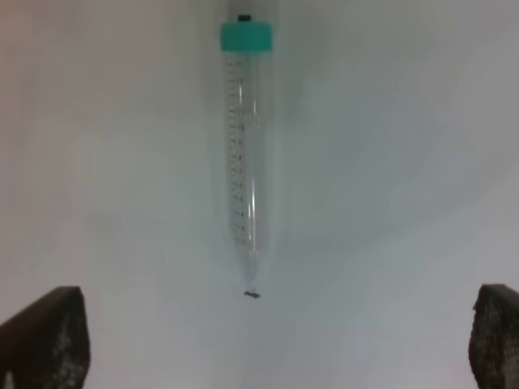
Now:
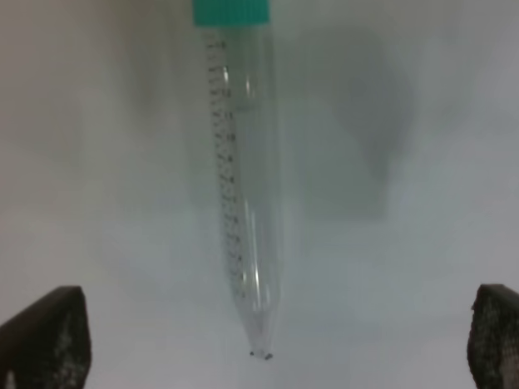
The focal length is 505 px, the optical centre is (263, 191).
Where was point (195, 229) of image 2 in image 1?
[209, 192]
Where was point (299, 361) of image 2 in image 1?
[280, 299]
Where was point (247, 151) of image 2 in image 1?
[251, 136]
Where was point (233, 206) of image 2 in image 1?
[238, 176]
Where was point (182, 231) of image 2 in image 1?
[199, 193]
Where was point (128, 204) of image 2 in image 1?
[161, 171]
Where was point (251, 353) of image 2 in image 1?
[245, 293]
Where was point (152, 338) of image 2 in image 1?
[171, 276]
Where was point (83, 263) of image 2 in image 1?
[123, 214]
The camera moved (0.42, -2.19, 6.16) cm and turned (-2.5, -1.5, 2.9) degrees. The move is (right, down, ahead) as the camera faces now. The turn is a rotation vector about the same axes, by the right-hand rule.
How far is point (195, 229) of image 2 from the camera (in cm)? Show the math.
Match in image 1: (209, 192)
Lens distortion: small
Corrected for the turn = (209, 192) rotated by (2.5, 1.5, -2.9) degrees = (222, 172)
Parallax in y = 172 − 229 = -57 px
Pixels from centre = 172 − 191 = -19 px
Depth = (focal length × move down − pixels from centre × move ahead) ÷ parallax = (505 × (-2.19) − (-19) × 6.16) ÷ (-57) = (-1105.95 − (-117.04)) ÷ (-57) = -988.91 ÷ (-57) = 17.3 cm
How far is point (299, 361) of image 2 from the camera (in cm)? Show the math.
Match in image 1: (280, 299)
Lens distortion: small
Corrected for the turn = (280, 299) rotated by (2.5, 1.5, -2.9) degrees = (298, 275)
Parallax in y = 275 − 361 = -86 px
Pixels from centre = 275 − 191 = 84 px
Depth = (focal length × move down − pixels from centre × move ahead) ÷ parallax = (505 × (-2.19) − 84 × 6.16) ÷ (-86) = (-1105.95 − 517.44) ÷ (-86) = -1623.39 ÷ (-86) = 18.9 cm
